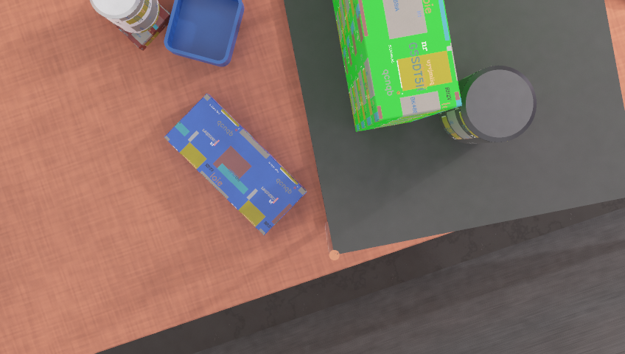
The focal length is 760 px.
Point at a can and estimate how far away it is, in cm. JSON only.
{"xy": [491, 107], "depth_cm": 65.3}
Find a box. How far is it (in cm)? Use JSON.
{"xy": [235, 164], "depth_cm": 107.0}
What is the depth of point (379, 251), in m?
1.11
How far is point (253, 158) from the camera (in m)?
1.07
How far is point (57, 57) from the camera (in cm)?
110.0
